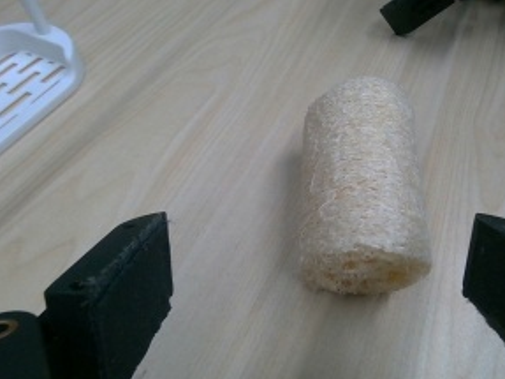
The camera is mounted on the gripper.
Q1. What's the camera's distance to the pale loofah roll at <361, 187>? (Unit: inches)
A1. 5 in

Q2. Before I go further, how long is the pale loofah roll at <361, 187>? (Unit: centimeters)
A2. 9 cm

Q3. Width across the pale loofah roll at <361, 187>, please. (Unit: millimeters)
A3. 42 mm

